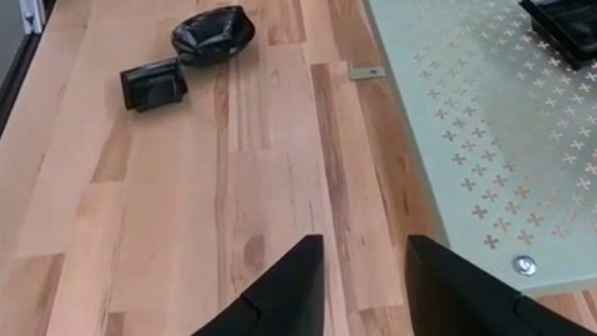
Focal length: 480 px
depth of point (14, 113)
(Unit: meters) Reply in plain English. From where the picture was taken, point (14, 113) is about 0.509 meters away.
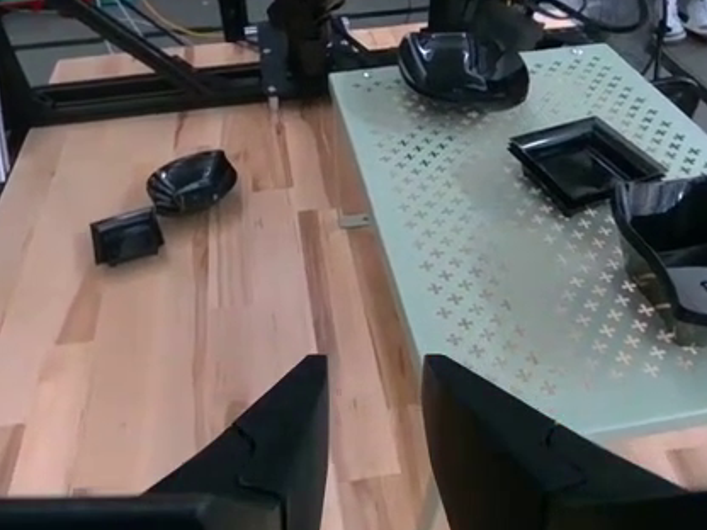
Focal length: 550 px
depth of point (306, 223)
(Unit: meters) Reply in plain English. From where the picture was taken, point (306, 223) is about 0.543 meters away.
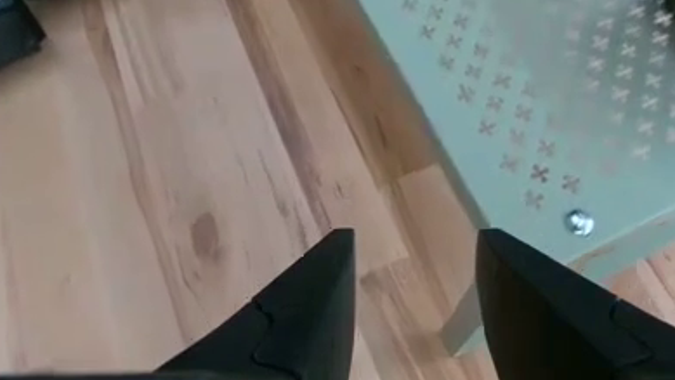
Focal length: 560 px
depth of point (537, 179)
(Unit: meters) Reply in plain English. From where the picture was taken, point (537, 179) is about 0.194 meters away.
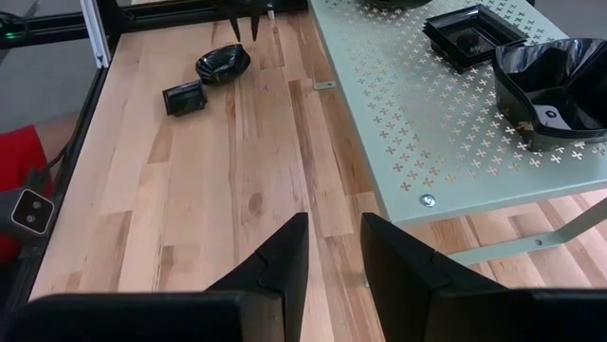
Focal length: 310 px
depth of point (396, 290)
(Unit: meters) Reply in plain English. From where the picture was taken, point (396, 290) is about 0.073 meters away.
